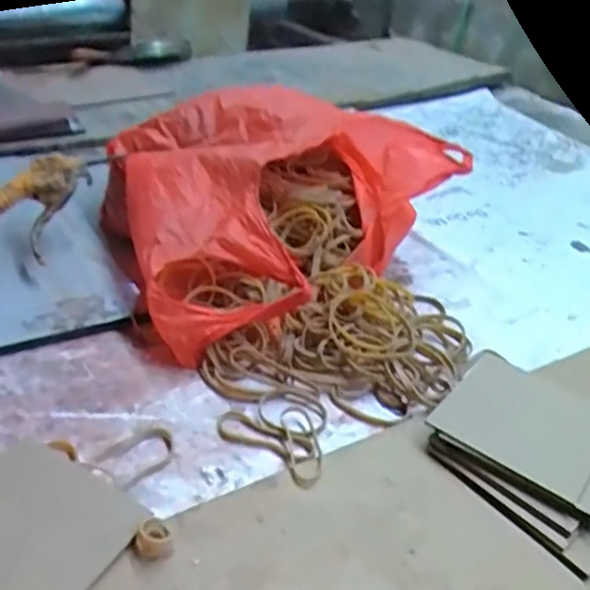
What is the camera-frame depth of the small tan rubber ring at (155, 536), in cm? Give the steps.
Opposite edges: (153, 517), (153, 559)
Physical size parallel to the image plane ≈ 2.5 cm
Size in pixels = 559 - 517 = 42 px
Focal length ≈ 630 px
Depth = focal length × physical size / size in pixels = 630 × 2.5 / 42 = 37.5 cm
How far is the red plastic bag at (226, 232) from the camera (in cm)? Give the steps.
Opposite edges: (148, 314), (468, 150)
Physical size parallel to the image plane ≈ 36.3 cm
Size in pixels = √((468 - 148)² + (314 - 150)²) = 360 px
Depth = focal length × physical size / size in pixels = 630 × 36.3 / 360 = 63.5 cm
